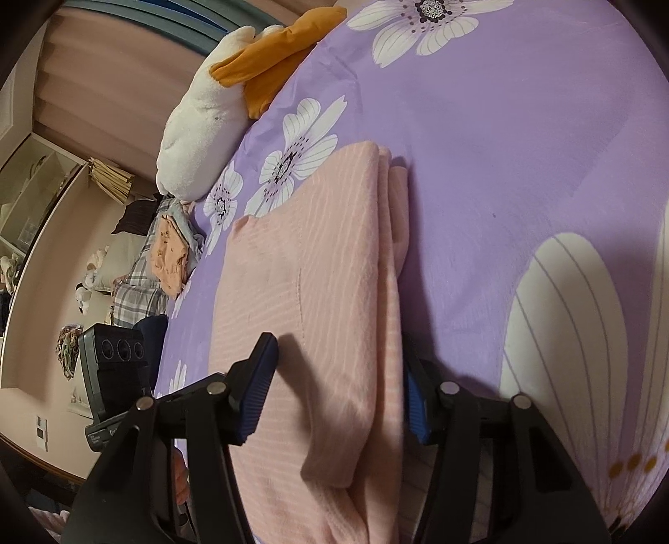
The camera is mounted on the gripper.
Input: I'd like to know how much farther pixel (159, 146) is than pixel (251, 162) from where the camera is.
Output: 73.3 cm
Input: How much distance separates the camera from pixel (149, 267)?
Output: 105.8 cm
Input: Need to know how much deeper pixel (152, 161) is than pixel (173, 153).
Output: 80.5 cm
